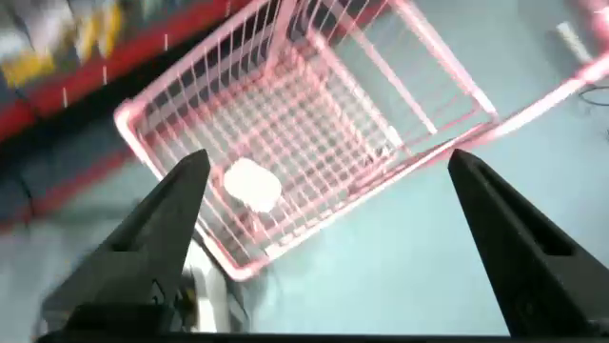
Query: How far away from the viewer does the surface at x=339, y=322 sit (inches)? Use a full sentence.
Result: The surface at x=339, y=322 is at a depth of 42.7 inches.
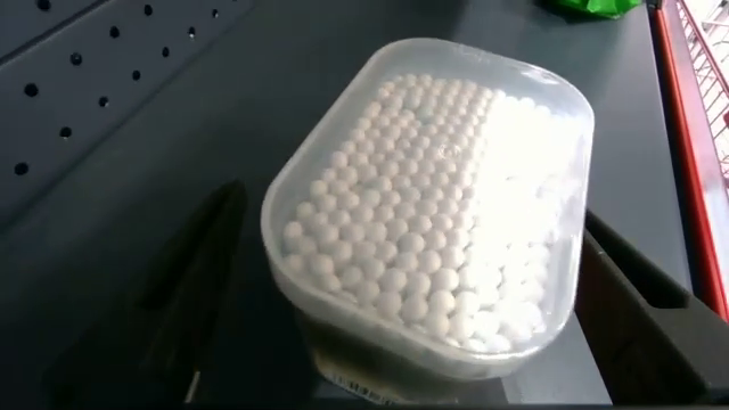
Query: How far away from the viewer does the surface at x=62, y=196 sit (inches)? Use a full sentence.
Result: The surface at x=62, y=196 is at a depth of 6.8 inches.
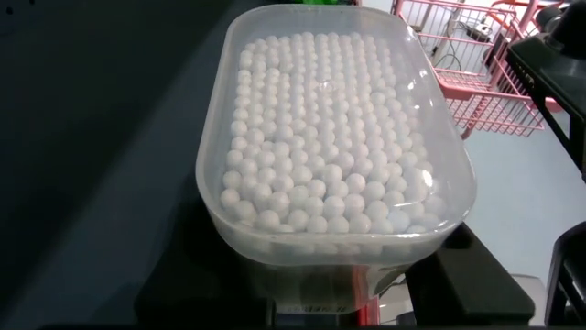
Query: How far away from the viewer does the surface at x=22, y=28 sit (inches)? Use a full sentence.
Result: The surface at x=22, y=28 is at a depth of 9.8 inches.
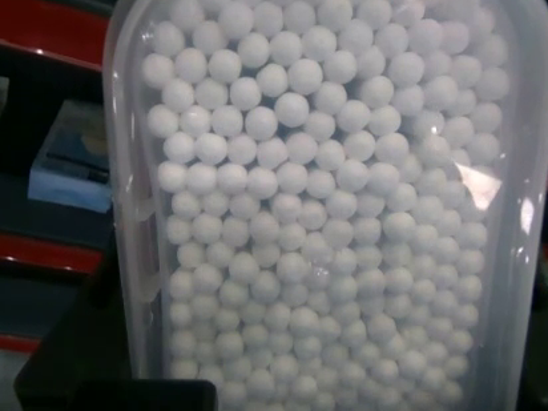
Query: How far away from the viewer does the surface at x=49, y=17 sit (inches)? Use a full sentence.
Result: The surface at x=49, y=17 is at a depth of 11.9 inches.
